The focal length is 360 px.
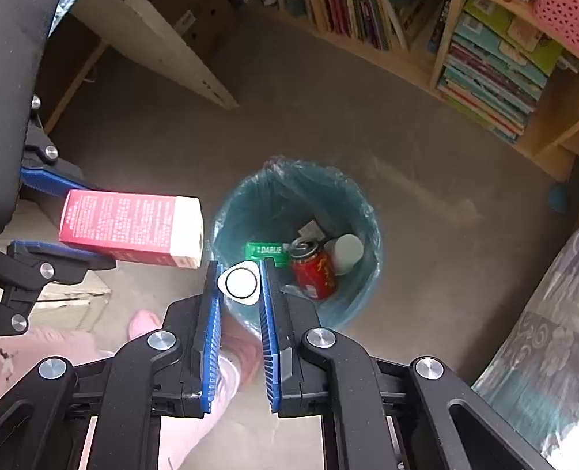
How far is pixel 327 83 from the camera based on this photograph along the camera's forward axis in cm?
75.4

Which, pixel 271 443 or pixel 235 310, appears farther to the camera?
pixel 271 443

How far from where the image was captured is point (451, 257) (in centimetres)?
68.5

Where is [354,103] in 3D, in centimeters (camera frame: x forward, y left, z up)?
(74.1, -14.9, 28.5)

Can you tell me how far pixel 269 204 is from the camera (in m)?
0.56

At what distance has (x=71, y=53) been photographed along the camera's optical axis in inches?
28.18

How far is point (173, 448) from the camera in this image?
0.37 m

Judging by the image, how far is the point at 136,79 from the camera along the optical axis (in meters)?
0.84

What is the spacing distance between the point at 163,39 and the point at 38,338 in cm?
47.3

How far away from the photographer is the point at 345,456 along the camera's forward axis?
0.05 m

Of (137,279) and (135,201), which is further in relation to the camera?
(137,279)

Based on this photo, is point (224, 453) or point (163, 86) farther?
point (163, 86)

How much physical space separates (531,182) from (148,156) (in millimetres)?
918

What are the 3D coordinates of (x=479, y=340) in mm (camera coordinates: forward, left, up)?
(658, -409, -234)

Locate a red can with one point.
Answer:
(314,271)

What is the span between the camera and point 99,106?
2.820 ft

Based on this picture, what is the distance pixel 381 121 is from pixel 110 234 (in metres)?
0.69

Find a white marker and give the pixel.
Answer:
(240,283)

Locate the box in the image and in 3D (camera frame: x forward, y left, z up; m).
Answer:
(132, 228), at (0.149, 0.070, 0.002)

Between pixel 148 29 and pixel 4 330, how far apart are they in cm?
51.2
